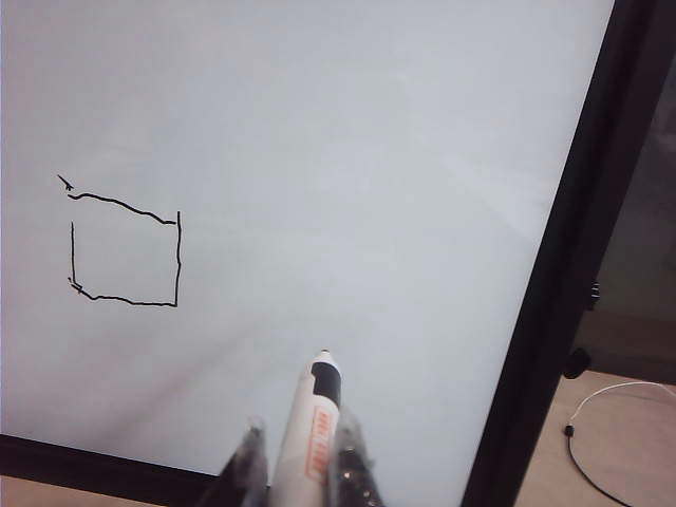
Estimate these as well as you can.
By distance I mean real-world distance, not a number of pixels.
A straight line from pixel column 208, row 417 to pixel column 290, row 182 would be 214 mm long.
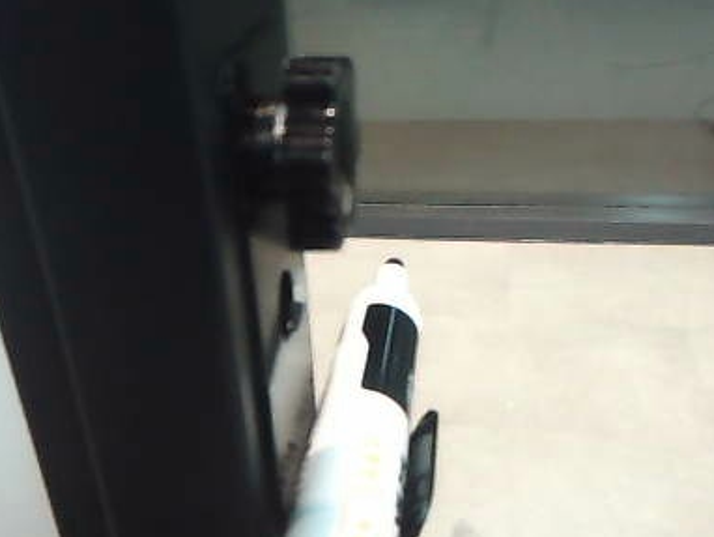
A straight line from the pen at pixel column 346, row 500 to pixel column 541, row 135 would be 1707 mm long.
